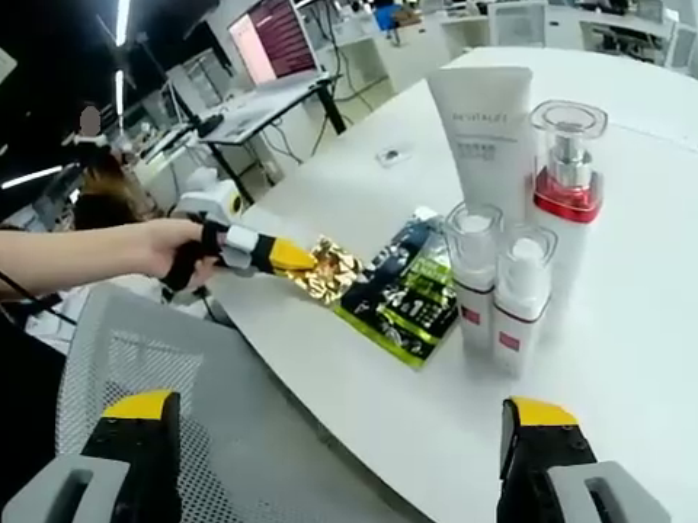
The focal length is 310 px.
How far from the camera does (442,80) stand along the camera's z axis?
0.136 m

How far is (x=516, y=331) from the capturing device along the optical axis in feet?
0.489

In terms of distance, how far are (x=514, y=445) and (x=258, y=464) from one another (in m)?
0.208

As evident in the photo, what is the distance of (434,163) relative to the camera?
41.9cm

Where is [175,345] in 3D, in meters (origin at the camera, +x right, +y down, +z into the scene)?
(-0.169, 0.083, 0.257)

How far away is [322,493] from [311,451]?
0.041 meters

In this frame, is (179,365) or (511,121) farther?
(179,365)

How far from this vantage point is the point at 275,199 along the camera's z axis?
0.539m

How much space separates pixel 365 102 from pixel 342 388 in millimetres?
3359

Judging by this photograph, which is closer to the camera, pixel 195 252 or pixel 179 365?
pixel 179 365

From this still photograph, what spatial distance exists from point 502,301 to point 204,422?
23.3cm

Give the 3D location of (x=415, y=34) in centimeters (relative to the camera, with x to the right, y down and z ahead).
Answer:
(60.7, -196.5, 207.4)

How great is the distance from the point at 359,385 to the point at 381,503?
0.338 ft

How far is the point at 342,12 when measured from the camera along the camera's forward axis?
3770mm

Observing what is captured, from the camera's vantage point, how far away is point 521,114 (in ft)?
0.390

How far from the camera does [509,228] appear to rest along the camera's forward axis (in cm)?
13.5

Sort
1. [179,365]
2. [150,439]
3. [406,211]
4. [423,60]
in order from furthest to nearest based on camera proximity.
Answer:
[423,60] → [406,211] → [179,365] → [150,439]

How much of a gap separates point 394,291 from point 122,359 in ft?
0.826

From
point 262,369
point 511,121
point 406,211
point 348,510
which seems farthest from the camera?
point 406,211

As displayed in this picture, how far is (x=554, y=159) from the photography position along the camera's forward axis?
0.385ft

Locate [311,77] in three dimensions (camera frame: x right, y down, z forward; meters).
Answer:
(-0.077, -0.405, 0.583)

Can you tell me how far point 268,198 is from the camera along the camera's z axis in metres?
0.556

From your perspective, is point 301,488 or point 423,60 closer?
point 301,488
